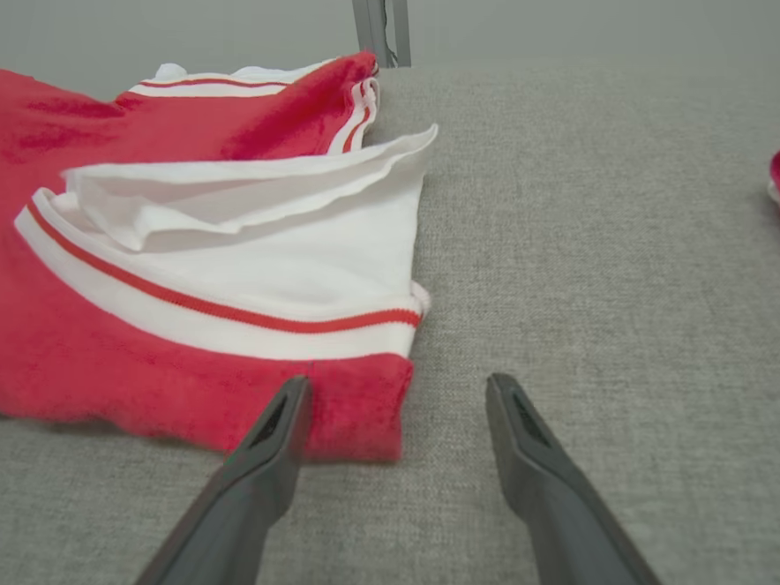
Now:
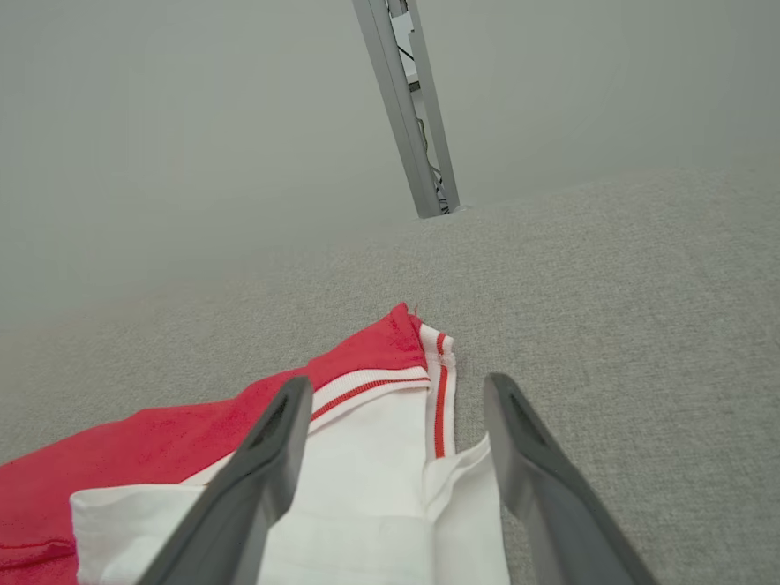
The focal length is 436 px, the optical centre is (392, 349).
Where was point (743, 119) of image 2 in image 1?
[700, 52]
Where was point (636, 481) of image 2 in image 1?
[554, 275]
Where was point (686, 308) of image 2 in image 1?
[627, 147]
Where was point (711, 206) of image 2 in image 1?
[664, 80]
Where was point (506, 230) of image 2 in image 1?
[457, 76]
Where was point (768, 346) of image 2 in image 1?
[699, 181]
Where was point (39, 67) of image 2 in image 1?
out of view
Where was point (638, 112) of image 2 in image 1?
[605, 21]
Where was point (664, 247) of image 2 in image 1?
[614, 102]
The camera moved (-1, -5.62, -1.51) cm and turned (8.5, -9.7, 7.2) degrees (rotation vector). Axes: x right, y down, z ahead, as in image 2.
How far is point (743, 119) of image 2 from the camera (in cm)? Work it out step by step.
Match in image 1: (700, 52)
Lens distortion: too large to triangulate
Estimated depth ≈ 50.8 cm
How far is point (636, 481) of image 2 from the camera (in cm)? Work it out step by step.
Match in image 1: (554, 275)
Lens distortion: small
Without the rotation = (554, 275) rotated by (-8.5, 9.7, -7.2) degrees = (633, 311)
Disparity in y = 311 − 481 = -170 px
Pixels from centre = 311 − 349 = -38 px
Depth = (focal length × move down − pixels from centre × move ahead) / disparity = (436 × (-5.62) − (-38) × (-1.51)) / (-170) = (-2450.32 − 57.38) / (-170) = -2507.7 / (-170) = 14.8 cm
